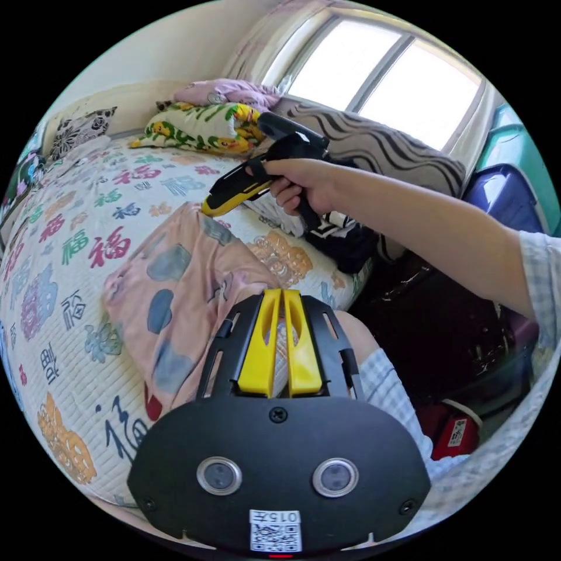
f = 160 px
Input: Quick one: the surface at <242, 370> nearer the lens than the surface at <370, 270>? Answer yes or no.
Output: yes
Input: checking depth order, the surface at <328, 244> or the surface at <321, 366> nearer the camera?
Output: From the camera's viewpoint, the closer of the surface at <328, 244> and the surface at <321, 366> is the surface at <321, 366>.
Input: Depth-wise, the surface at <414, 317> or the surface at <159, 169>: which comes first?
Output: In this photo, of the surface at <414, 317> and the surface at <159, 169>, the one closer to the camera is the surface at <414, 317>.
